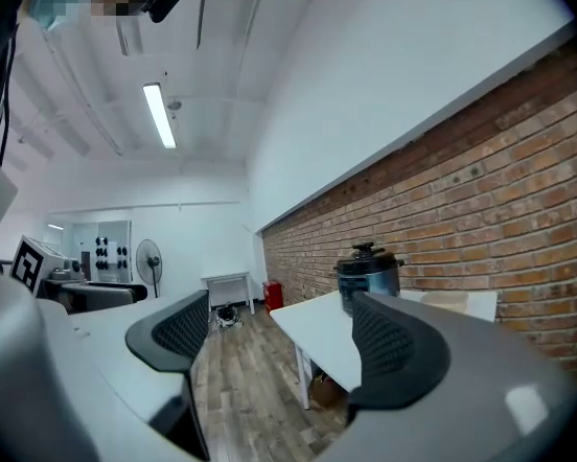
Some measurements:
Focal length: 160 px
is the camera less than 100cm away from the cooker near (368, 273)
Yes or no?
yes

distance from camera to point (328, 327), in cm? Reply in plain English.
Along the camera's viewing axis, point (328, 327) is 54cm out.

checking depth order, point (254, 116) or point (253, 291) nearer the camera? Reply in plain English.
Of point (254, 116) and point (253, 291), the one in front from the camera's view is point (254, 116).

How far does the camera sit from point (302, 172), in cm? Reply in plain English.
The scene depth at point (302, 172) is 124cm.

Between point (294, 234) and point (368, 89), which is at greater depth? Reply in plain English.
Checking point (294, 234) against point (368, 89), the farther from the camera turns out to be point (294, 234).

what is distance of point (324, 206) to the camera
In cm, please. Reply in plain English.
Along the camera's viewing axis, point (324, 206) is 126cm out.

